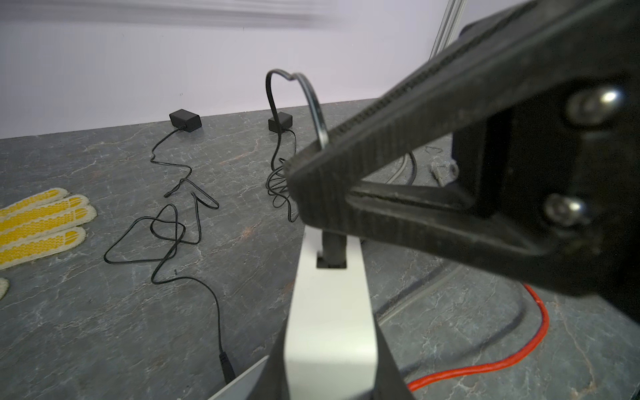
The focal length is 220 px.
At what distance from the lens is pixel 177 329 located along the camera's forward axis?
0.23 m

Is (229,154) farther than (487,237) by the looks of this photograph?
Yes

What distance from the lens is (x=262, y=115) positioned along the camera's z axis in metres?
0.57

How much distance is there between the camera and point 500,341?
0.827 feet

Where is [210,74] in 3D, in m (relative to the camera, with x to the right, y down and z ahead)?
(-0.263, -0.265, 0.519)

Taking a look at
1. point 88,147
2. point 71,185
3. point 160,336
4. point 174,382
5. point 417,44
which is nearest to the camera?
point 174,382

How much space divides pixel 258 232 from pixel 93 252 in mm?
197

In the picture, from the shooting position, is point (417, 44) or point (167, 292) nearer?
point (167, 292)

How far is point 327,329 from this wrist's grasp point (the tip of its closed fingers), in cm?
4.3

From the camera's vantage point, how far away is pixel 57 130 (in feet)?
1.47

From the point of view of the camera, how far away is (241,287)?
264mm

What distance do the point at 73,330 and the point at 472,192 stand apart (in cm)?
35.0

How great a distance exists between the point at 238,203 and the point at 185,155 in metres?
0.17

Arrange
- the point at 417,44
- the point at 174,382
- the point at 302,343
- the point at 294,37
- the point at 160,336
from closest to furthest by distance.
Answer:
the point at 302,343 → the point at 174,382 → the point at 160,336 → the point at 294,37 → the point at 417,44

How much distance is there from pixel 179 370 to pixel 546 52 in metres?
0.30

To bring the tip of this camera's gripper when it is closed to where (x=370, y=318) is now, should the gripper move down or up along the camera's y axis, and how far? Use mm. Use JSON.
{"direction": "up", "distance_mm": 21}

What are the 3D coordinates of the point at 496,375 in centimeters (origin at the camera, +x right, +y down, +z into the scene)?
(17.5, 17.0, 22.8)

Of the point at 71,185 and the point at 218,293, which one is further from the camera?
the point at 71,185

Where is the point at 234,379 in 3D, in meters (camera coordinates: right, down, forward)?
(-0.079, 0.150, 0.197)

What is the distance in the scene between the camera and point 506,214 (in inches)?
2.58

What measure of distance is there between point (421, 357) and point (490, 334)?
0.09 meters

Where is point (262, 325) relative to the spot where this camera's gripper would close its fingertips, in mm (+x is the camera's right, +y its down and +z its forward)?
(-65, 77, 145)

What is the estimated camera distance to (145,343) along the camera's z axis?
218 mm

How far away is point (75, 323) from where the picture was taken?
22.4cm

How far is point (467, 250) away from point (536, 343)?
0.842ft

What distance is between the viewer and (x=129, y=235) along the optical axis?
0.30 m

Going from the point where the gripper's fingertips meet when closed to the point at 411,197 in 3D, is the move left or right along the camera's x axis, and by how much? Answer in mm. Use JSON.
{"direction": "right", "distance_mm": 29}
